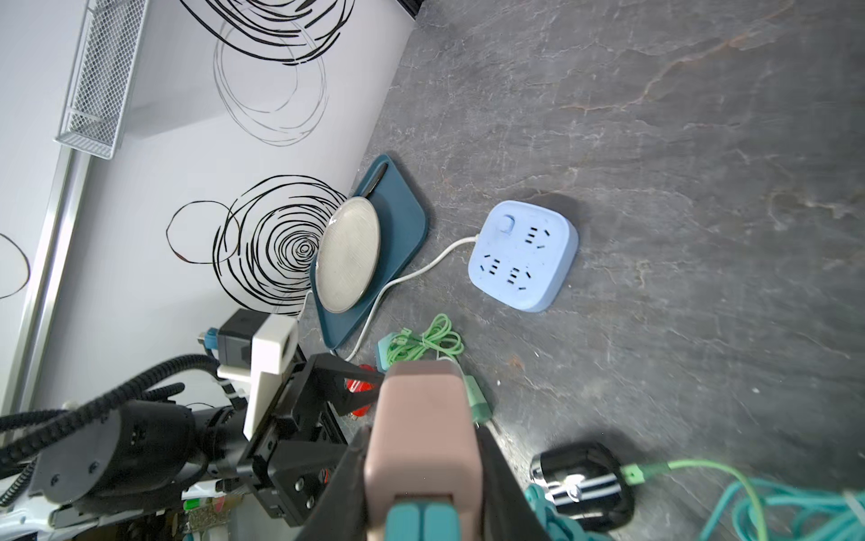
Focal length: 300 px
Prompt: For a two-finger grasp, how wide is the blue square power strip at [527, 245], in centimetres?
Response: 10.0 centimetres.

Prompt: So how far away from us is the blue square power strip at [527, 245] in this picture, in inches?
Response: 12.0 inches.

